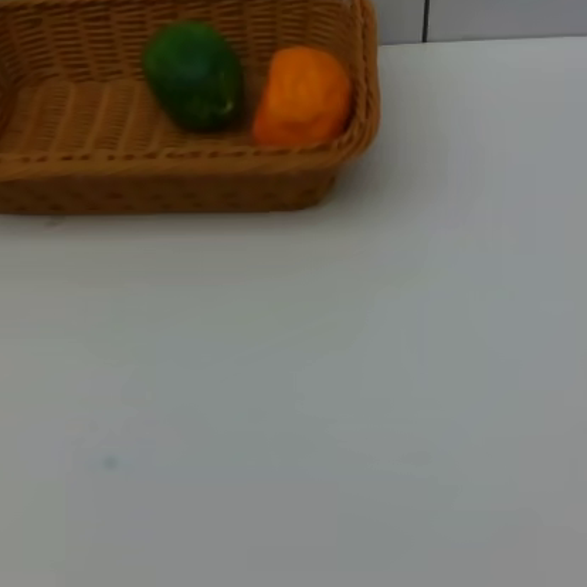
**Question:** Poking the green oval fruit located at [194, 74] so it drifts away from the orange located at [305, 105]: left or right side, as the camera sees it?
**Answer:** Right

**Question:** If the image were wrongly displayed as its mirror image, which way would one look from the orange located at [305, 105] to find the green oval fruit located at [194, 74], right or left?
**Answer:** Right

**Question:** Would pulling the light orange-brown basket located at [34, 114] to the left bring it closer to the centre of the photo?
**Answer:** No

**Question:** To centre the light orange-brown basket located at [34, 114] in the shot, which way should the camera pan, left or right?
**Answer:** Left

